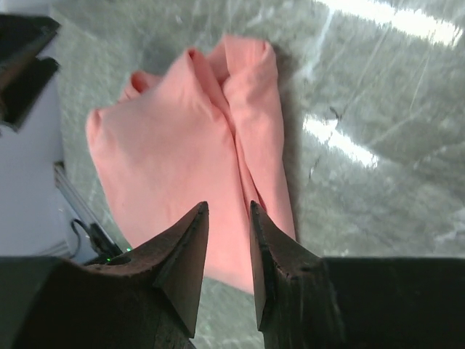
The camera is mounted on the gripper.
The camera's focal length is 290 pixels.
[request] Should you shift left or right to be lined up with the salmon-pink cloth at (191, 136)?
[reply] left
[request] How far does the hand have to reach forward to get level with the salmon-pink cloth?
[reply] approx. 105 mm
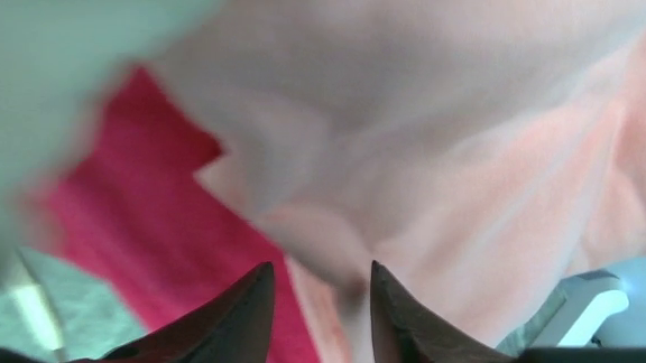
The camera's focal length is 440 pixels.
[request] Should you shift left or right to be lined up with the crimson-red cloth at (141, 226)?
[reply] left
[request] How far does the hand have to reach forward to get level with the salmon-pink cloth at (547, 115)?
[reply] approx. 53 mm
